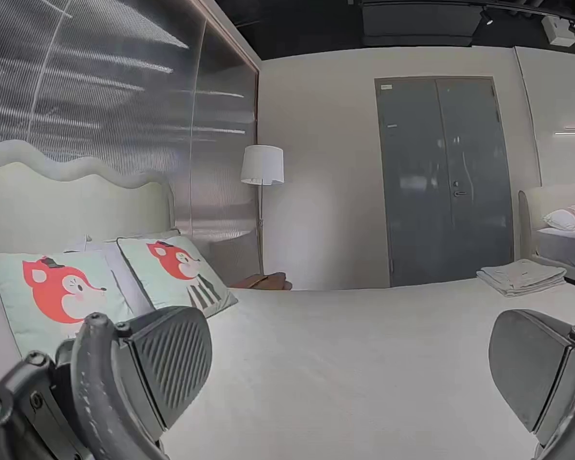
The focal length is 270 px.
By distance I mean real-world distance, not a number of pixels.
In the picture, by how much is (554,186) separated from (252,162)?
10.273 feet

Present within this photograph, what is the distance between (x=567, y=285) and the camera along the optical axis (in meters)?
0.675

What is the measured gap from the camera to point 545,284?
725 mm

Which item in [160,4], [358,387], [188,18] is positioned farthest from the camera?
[188,18]

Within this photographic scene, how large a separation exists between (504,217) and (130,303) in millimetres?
3211

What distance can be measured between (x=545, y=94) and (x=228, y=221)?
3.853 meters

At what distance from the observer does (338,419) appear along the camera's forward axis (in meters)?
0.445

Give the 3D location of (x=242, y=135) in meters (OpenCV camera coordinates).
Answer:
(-0.493, -0.938, 2.696)

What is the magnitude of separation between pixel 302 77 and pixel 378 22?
42.69 inches

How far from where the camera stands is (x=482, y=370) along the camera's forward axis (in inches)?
18.13

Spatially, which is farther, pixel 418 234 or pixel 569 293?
pixel 418 234

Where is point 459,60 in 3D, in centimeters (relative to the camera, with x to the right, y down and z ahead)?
(190.7, -193.1, 227.7)

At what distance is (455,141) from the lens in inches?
94.52

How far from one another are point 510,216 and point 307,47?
3113 millimetres

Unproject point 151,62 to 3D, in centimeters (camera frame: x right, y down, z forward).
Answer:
(-92.0, -97.3, 139.7)

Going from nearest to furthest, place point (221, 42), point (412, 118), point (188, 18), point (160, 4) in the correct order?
point (160, 4) → point (188, 18) → point (221, 42) → point (412, 118)

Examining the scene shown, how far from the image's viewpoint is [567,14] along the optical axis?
108.6 cm

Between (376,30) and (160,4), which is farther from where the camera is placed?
(376,30)

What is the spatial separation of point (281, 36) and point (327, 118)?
4.413ft

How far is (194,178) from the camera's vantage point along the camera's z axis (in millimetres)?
1957

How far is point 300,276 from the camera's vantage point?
9.775 feet

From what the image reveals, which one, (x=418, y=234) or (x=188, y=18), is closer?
(x=188, y=18)

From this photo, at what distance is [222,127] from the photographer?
2.342 m
